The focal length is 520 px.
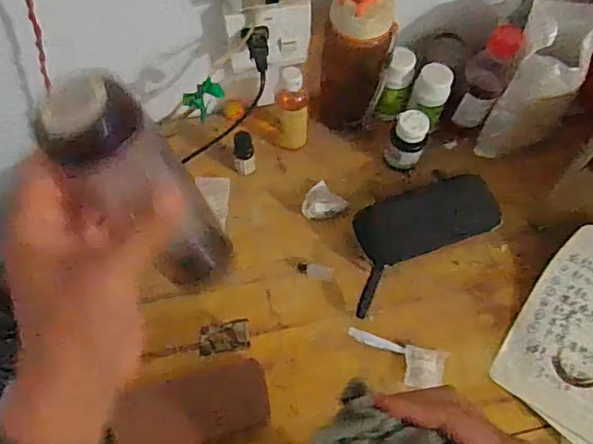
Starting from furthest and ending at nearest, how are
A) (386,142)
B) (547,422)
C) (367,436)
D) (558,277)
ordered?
(386,142)
(558,277)
(547,422)
(367,436)

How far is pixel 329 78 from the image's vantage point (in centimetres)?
60.5

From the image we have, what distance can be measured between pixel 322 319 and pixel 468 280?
0.172 metres

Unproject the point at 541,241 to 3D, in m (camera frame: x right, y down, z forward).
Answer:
(0.271, 0.022, 0.574)

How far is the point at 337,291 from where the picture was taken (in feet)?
1.834

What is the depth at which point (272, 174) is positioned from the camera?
2.068 feet

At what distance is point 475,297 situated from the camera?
570mm

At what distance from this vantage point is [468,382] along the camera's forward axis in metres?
0.526

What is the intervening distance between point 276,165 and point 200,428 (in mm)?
306

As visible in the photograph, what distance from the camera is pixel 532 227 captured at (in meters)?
0.579

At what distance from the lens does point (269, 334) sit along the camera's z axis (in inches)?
21.33

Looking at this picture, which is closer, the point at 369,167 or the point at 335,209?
the point at 335,209

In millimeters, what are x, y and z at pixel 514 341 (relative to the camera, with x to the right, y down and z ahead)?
(227, 125, 542)

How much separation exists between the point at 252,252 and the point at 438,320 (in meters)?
0.215

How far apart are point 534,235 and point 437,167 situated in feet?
0.458

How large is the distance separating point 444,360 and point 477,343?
0.045 metres

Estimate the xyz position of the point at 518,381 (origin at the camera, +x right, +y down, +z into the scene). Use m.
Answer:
(0.223, 0.160, 0.523)

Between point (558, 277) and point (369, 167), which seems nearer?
point (558, 277)

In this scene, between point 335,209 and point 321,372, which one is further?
point 335,209

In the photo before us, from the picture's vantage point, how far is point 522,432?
50.5 centimetres

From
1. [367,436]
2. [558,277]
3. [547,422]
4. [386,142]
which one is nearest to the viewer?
[367,436]

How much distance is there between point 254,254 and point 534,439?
335 mm

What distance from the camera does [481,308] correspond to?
565 mm
